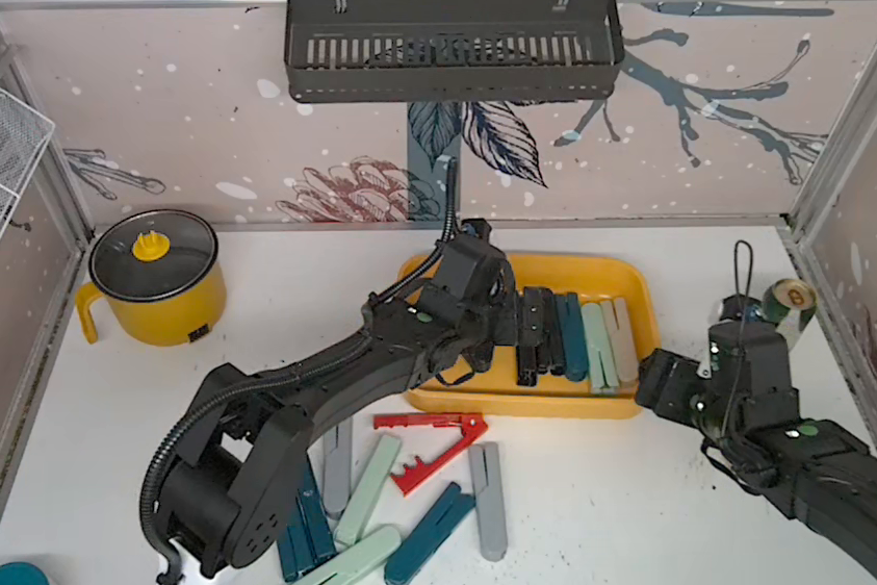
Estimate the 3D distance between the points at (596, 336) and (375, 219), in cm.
42.3
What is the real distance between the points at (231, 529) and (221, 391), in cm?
9.9
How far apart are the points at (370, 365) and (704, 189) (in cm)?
80.1
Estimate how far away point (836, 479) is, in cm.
57.2
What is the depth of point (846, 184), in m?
1.17
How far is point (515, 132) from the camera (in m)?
1.16
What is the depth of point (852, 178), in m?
1.16
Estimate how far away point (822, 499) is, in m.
0.57
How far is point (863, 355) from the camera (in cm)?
112.1
